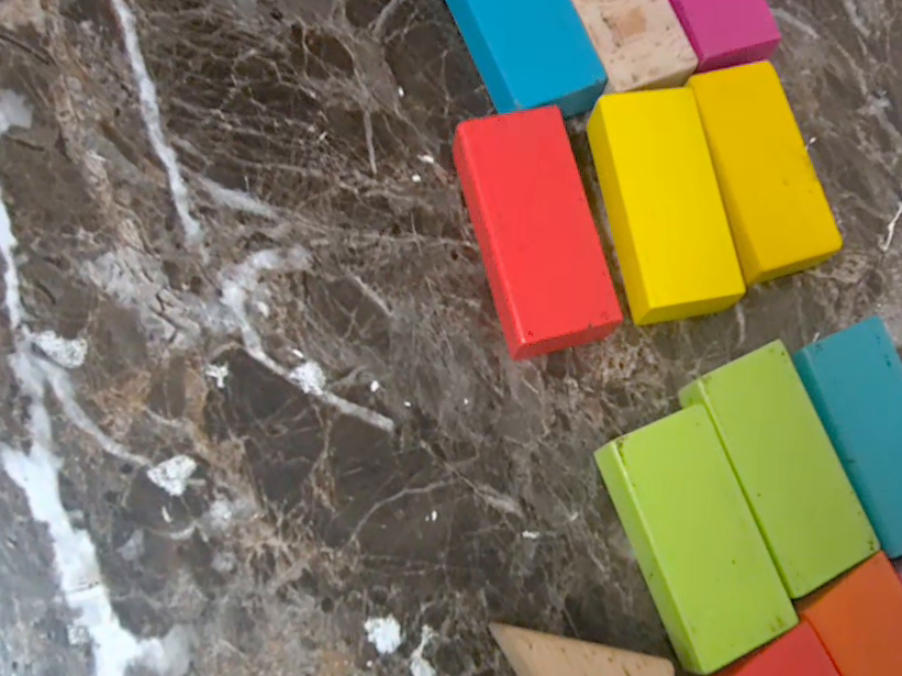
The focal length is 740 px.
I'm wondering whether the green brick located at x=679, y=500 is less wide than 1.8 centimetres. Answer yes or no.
no
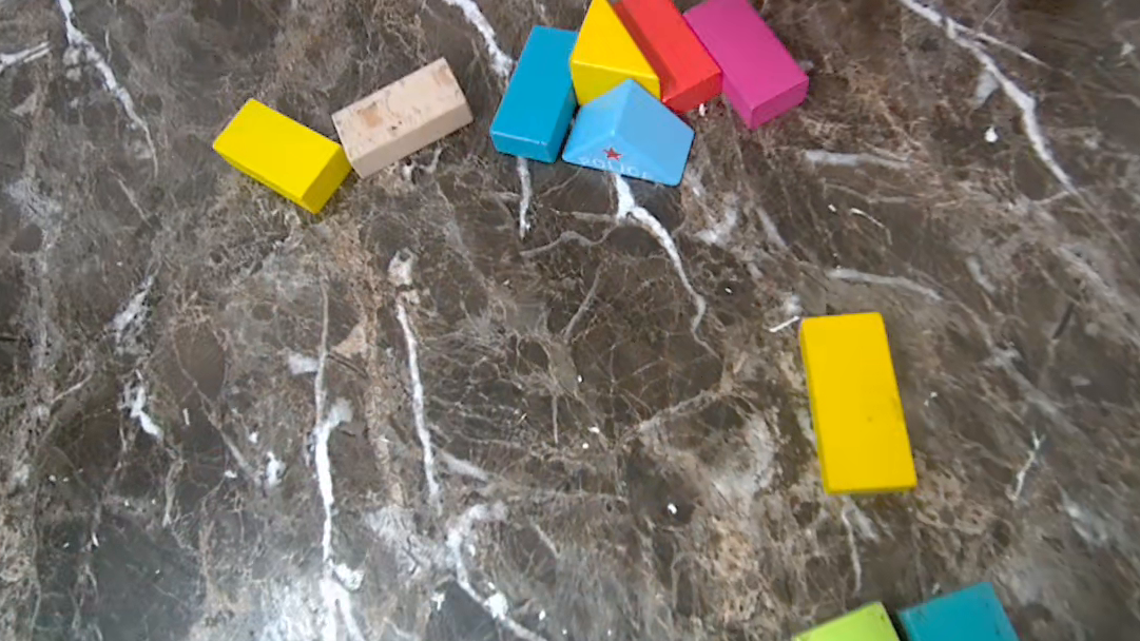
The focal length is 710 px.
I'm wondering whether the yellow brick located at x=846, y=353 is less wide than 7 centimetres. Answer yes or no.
yes
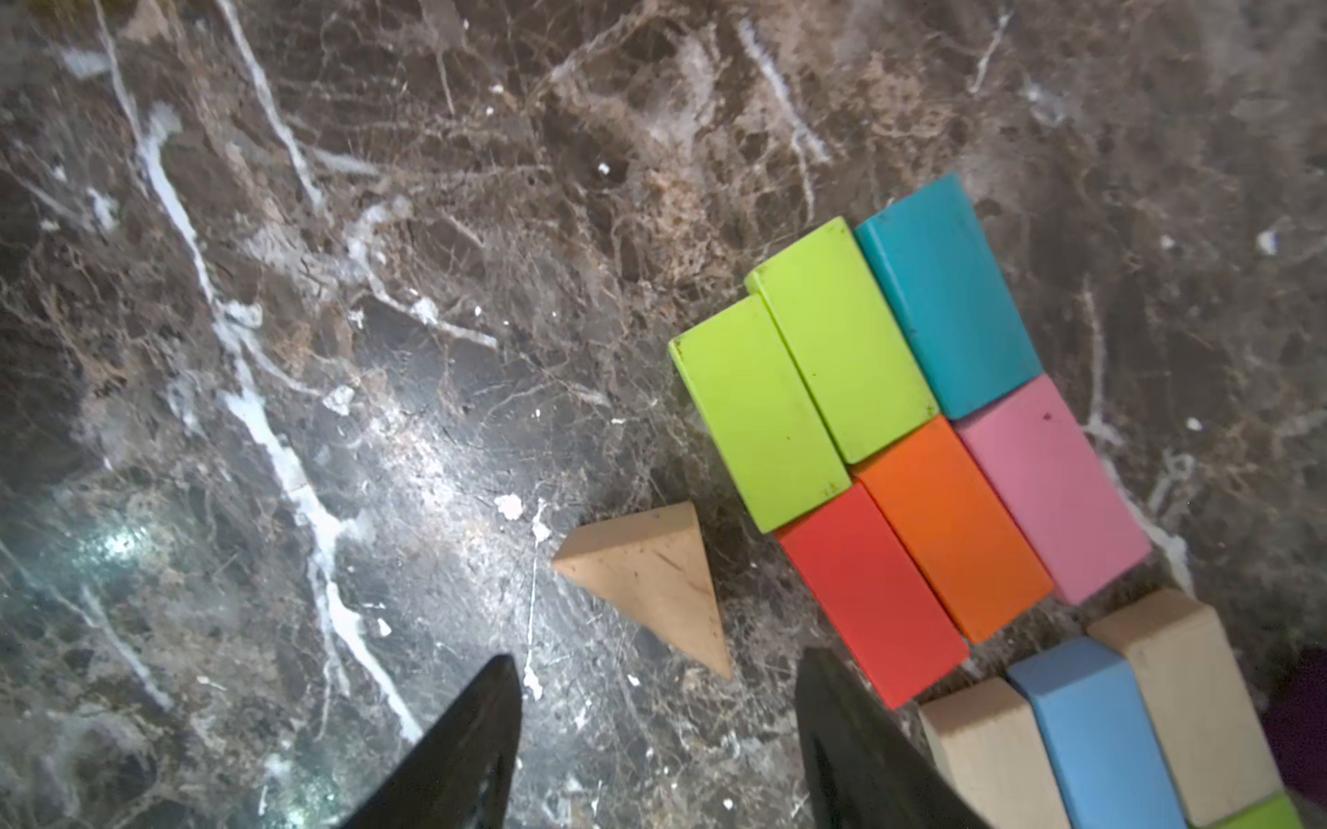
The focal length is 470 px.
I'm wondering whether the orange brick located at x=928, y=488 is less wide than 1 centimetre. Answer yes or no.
no
